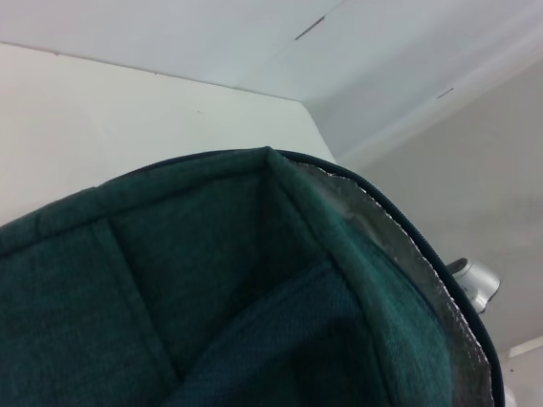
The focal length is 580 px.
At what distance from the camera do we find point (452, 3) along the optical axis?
0.814m

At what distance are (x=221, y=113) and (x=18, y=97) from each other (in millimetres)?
290

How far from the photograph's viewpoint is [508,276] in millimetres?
1628

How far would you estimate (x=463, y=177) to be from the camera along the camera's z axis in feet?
5.112

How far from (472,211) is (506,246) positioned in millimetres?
133

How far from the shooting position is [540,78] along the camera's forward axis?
4.641ft

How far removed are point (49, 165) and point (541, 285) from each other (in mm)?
1504

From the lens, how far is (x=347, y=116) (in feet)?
3.632

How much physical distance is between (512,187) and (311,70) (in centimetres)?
92.6

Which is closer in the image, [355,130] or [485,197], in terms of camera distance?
[355,130]

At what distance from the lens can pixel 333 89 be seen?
930mm

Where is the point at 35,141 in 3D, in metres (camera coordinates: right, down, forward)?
(-0.171, -0.045, 0.423)

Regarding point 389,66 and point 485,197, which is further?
point 485,197

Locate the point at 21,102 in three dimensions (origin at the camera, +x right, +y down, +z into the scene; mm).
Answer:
(-186, -75, 432)

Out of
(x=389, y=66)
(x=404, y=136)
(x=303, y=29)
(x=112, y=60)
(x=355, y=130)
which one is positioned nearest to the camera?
(x=112, y=60)

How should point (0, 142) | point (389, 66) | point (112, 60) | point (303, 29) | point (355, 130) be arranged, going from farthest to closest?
point (355, 130) > point (389, 66) > point (303, 29) > point (112, 60) > point (0, 142)

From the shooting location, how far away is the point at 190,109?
2.081 ft

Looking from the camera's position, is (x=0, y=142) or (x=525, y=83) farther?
(x=525, y=83)

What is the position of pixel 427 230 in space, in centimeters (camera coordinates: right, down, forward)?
(43.6, 7.6, 164.3)

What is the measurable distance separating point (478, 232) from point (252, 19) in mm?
1187

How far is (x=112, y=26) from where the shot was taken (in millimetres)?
501

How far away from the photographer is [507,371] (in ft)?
5.601

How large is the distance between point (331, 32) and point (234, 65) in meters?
0.132
